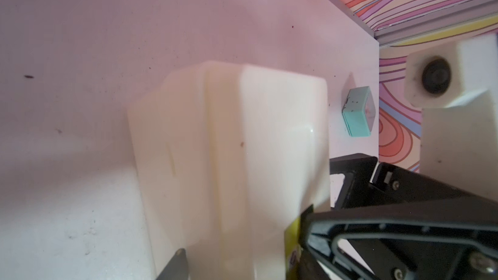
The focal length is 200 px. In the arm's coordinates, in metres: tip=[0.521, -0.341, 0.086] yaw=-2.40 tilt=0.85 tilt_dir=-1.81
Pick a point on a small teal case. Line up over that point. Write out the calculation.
Small teal case: pixel (357, 112)
Going straight down, the gripper lands at: (239, 260)
Error right in the picture ~ 0.296 m
Error up in the picture ~ 0.089 m
Picture right, in the arm's axes = (cos(yaw), sin(yaw)) = (cos(-2.40), sin(-2.40)) = (-0.737, -0.675)
Picture up, in the arm's axes = (-sin(yaw), cos(yaw)) = (0.675, -0.737)
Move = error right * picture right + error up * picture up = 0.296 * (-0.737, -0.675) + 0.089 * (0.675, -0.737) = (-0.158, -0.265) m
Target = tip + move = (0.521, -0.341) + (-0.158, -0.265) = (0.363, -0.606) m
Distance to move = sqrt((-0.158)**2 + (-0.265)**2) = 0.309 m
Lined up before moving (within 0.02 m)? 0.309 >= 0.02, so no
